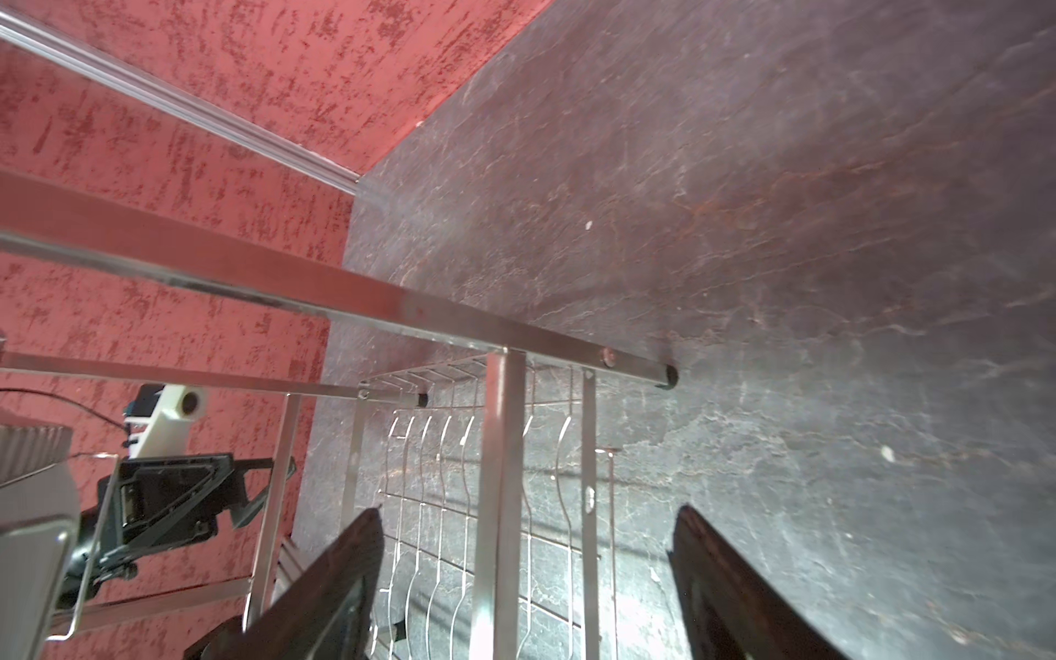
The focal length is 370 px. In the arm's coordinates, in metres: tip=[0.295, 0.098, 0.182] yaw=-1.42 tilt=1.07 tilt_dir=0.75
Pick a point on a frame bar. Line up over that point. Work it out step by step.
Frame bar: pixel (496, 567)
Going straight down, the gripper lands at: (743, 501)
Offset right in the picture: about -0.038 m
Offset up in the picture: about -0.016 m
Picture right, in the arm's axes = (cos(yaw), sin(yaw)) = (cos(-1.42), sin(-1.42)) = (0.150, -0.989)
Picture up, in the arm's axes = (-sin(yaw), cos(yaw)) = (0.989, 0.150)
Move = offset right * picture right + offset up * picture up = -0.038 * (0.150, -0.989) + (-0.016) * (0.989, 0.150) = (-0.022, 0.035) m
New position = tip + move = (0.295, 0.098) + (-0.022, 0.035) = (0.273, 0.133) m
Length of the move = sqrt((-0.022)^2 + 0.035^2) = 0.041 m
Lined up to begin with (within 0.02 m)? 0.041 >= 0.02, so no
